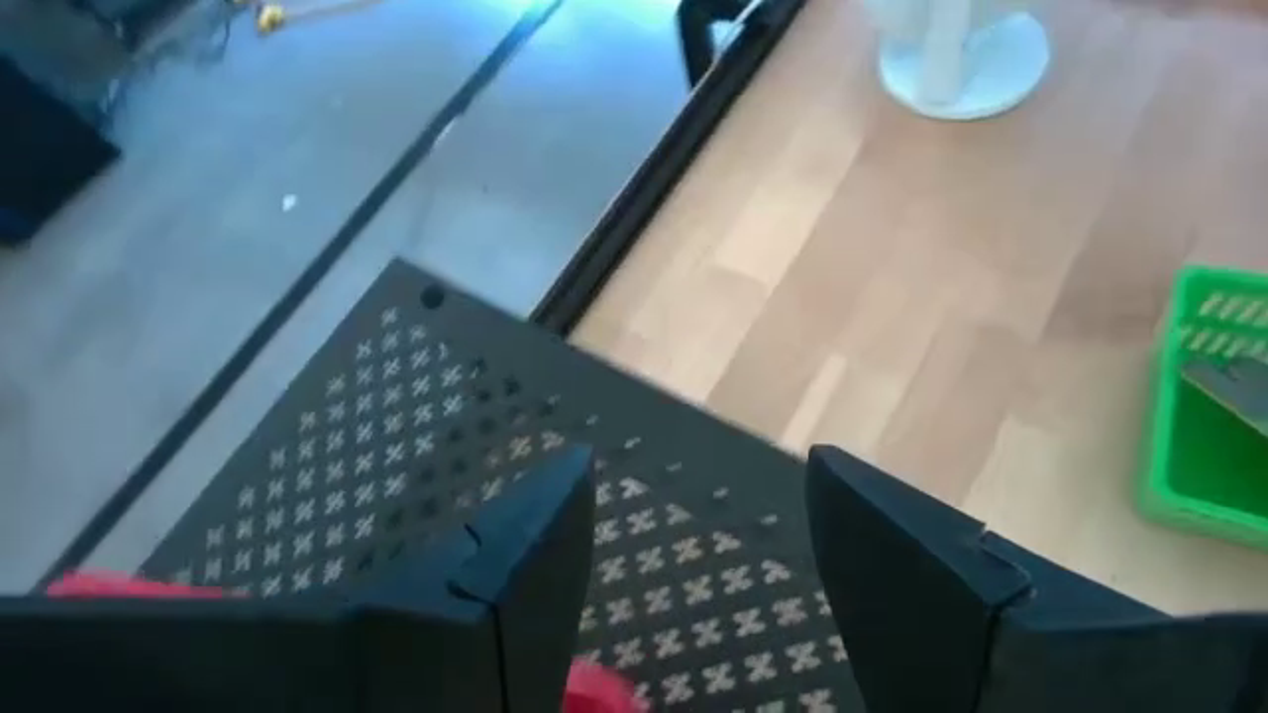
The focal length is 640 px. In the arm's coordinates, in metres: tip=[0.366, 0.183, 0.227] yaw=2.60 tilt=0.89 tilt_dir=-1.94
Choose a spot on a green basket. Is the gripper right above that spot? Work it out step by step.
Green basket: at (1217, 335)
Going straight down, the gripper lands at: (738, 573)
Gap right in the picture ≈ 0.213 m
Gap up in the picture ≈ 0.114 m
Picture right, in the arm's axes = (cos(yaw), sin(yaw)) = (cos(2.60), sin(2.60)) = (-0.857, 0.516)
Picture up, in the arm's axes = (-sin(yaw), cos(yaw)) = (-0.516, -0.857)
Move = gap right · picture right + gap up · picture up = 0.213 · (-0.857, 0.516) + 0.114 · (-0.516, -0.857) = (-0.241, 0.012) m
Goal = tip + move = (0.366, 0.183) + (-0.241, 0.012) = (0.125, 0.195) m
Distance to move = √((-0.241)² + 0.012²) = 0.241 m
Lined up (within 0.02 m)? 0.241 ≥ 0.02, so no
